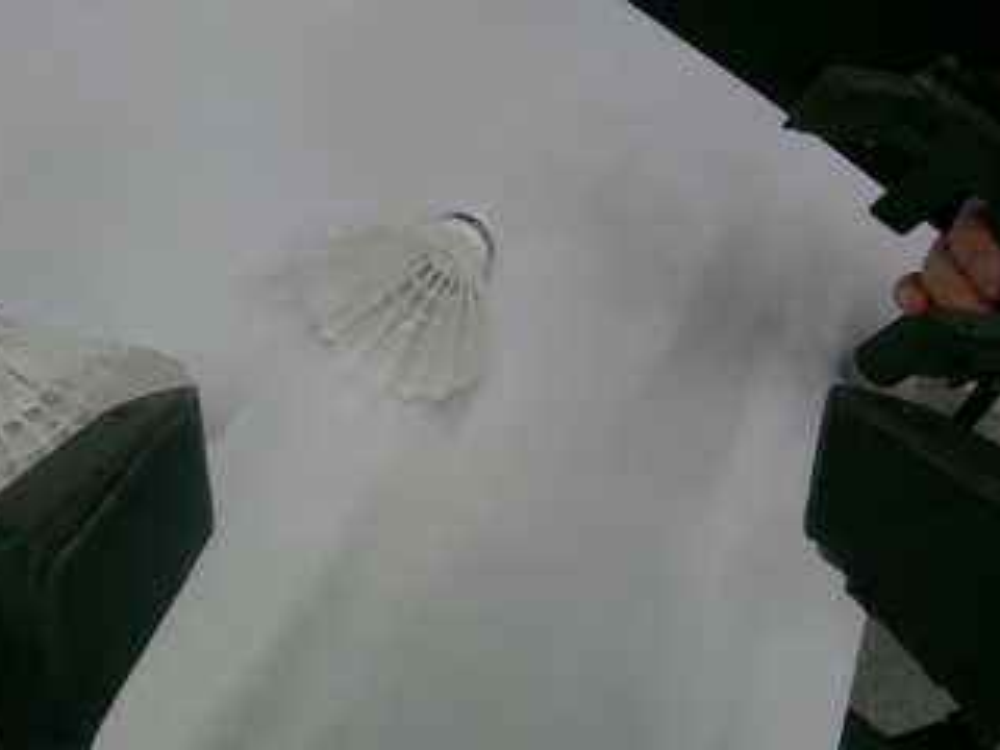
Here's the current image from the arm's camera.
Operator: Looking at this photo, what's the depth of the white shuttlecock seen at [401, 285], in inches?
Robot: 10
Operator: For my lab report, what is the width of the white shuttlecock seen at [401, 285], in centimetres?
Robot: 7
